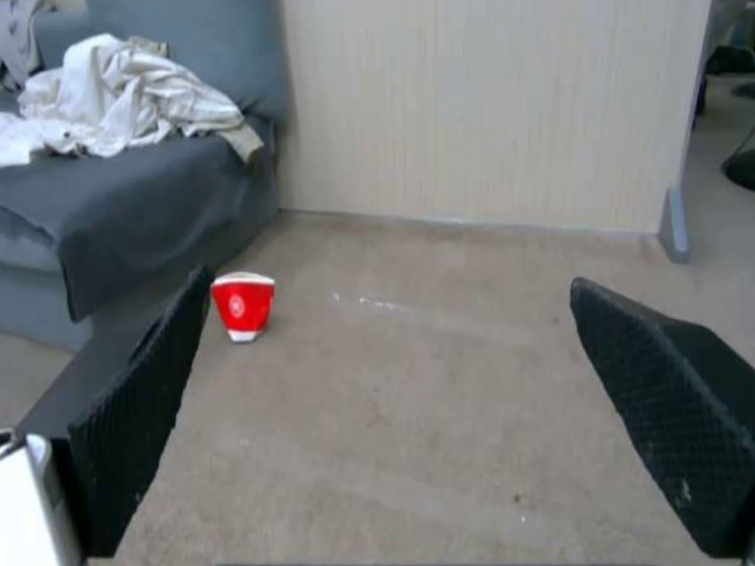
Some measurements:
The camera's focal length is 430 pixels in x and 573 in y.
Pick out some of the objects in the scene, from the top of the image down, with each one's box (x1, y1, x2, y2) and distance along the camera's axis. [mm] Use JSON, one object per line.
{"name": "gray cushion", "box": [34, 11, 94, 68], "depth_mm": 1421}
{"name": "red paper cup", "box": [212, 272, 275, 343], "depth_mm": 935}

